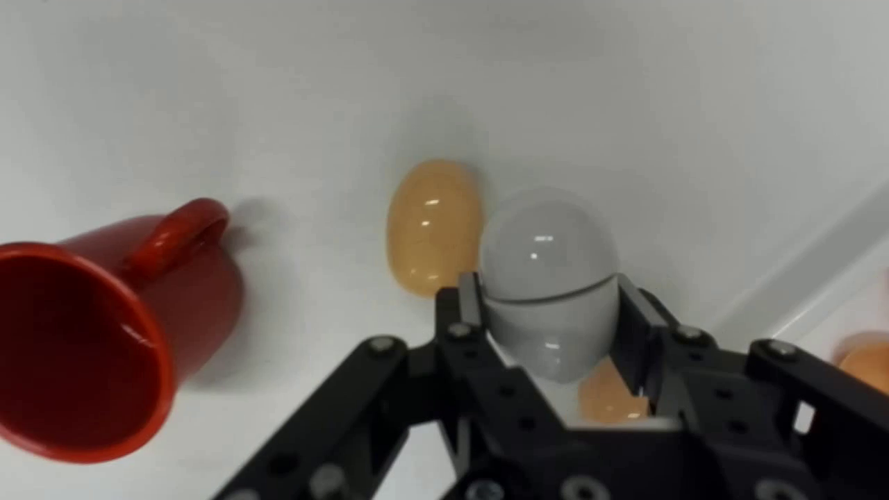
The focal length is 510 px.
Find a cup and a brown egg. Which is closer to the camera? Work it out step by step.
Cup: pixel (106, 342), depth ≈ 26.5 cm
Brown egg: pixel (433, 230), depth ≈ 21.7 cm
Depths: 21.7 < 26.5
Closer: brown egg
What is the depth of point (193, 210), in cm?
21.1
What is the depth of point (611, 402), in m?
0.248
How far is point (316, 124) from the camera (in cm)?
24.5
